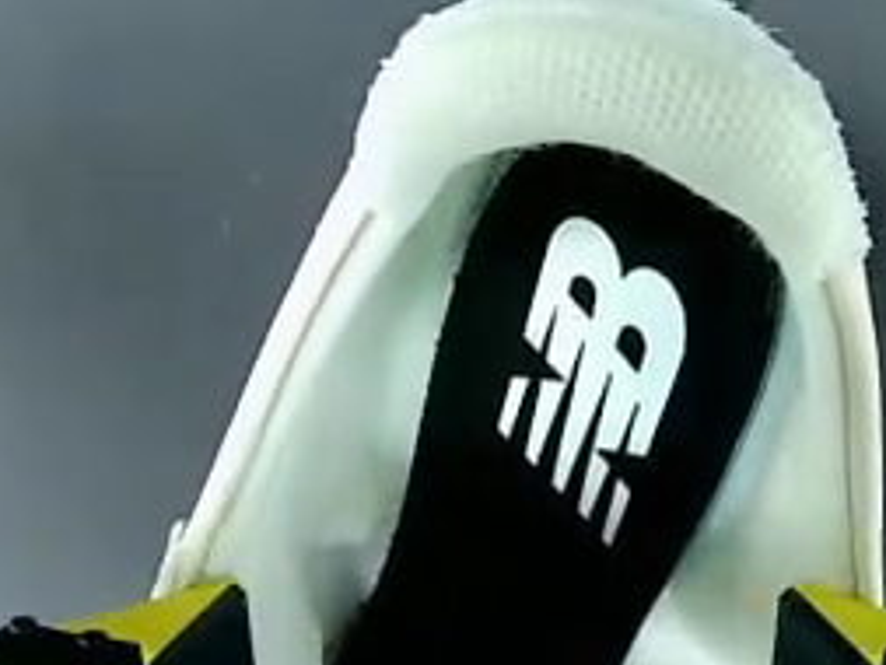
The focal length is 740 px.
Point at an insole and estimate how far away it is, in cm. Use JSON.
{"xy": [607, 337], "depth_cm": 12.8}
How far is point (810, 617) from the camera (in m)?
0.091
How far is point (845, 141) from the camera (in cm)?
15.6
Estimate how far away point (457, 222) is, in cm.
12.6
